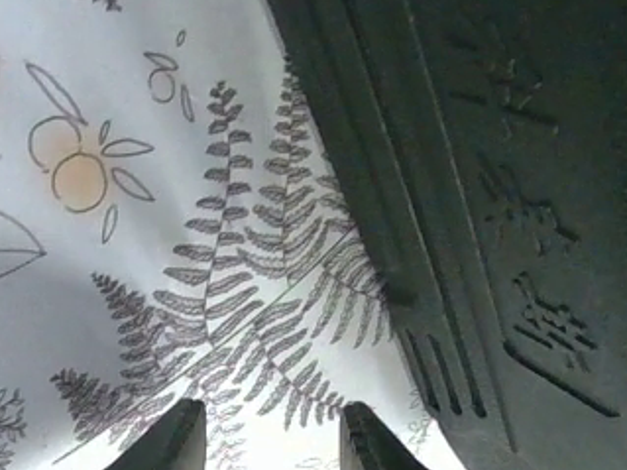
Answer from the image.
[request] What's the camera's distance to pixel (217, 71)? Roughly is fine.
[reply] 15 centimeters.
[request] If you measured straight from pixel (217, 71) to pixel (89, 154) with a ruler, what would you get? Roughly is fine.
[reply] 3 centimeters.
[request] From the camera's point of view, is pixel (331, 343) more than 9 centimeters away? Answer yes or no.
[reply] Yes.
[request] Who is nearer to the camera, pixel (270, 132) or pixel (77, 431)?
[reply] Pixel (77, 431).
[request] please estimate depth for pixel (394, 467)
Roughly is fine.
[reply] 10 centimeters.
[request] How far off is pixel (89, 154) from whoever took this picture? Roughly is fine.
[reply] 13 centimeters.
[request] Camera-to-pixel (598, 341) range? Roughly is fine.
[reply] 11 centimeters.
